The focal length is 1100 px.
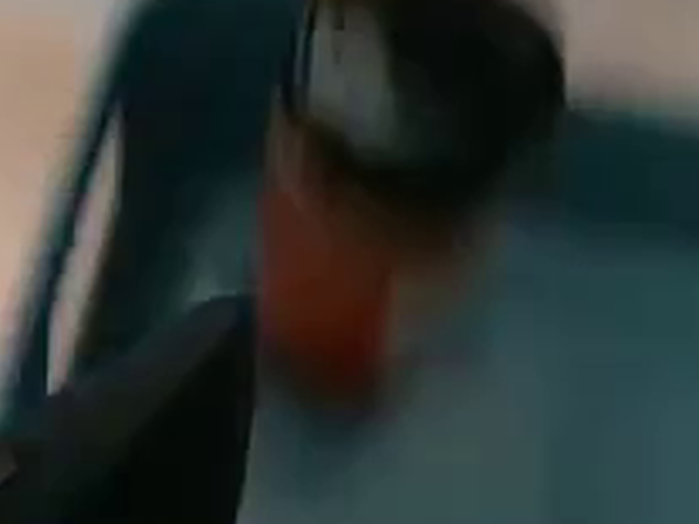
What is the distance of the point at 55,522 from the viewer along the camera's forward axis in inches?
2.60

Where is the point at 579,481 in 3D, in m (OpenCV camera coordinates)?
(0.053, 0.050, 0.254)

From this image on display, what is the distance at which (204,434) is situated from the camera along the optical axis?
90 millimetres

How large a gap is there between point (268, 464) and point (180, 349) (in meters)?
0.153

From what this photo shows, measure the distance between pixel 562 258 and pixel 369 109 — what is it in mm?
129

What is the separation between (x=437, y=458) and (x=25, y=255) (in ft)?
0.342

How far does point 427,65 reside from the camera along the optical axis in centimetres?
16.6

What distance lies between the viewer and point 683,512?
25.4cm

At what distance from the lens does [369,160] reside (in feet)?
0.523

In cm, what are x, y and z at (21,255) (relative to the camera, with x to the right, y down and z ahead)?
(-7.4, -0.2, 25.4)

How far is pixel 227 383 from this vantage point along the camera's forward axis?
9.6 centimetres

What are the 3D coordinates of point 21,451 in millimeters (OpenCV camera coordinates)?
(-22, 12, 75)

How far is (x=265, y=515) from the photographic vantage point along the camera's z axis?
9.32 inches

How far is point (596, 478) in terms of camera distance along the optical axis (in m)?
0.255

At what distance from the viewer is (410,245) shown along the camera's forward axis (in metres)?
0.174
